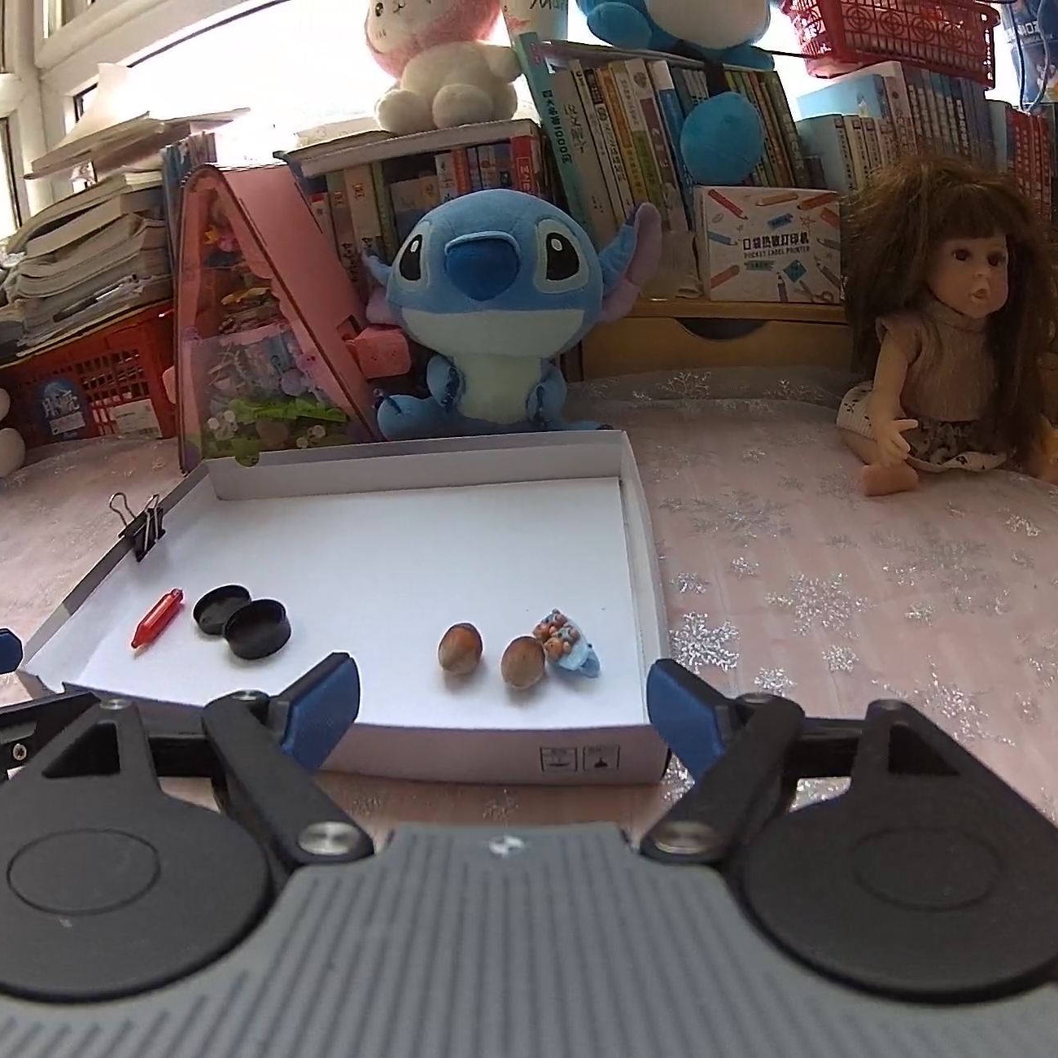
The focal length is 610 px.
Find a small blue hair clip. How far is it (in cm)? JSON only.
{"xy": [567, 648], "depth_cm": 24.1}
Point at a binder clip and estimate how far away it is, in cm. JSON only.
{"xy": [142, 526], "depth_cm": 32.8}
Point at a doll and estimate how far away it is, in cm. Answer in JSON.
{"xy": [952, 277], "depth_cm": 30.0}
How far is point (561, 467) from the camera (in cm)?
38.0
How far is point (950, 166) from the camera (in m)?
0.271
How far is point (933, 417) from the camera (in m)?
0.354
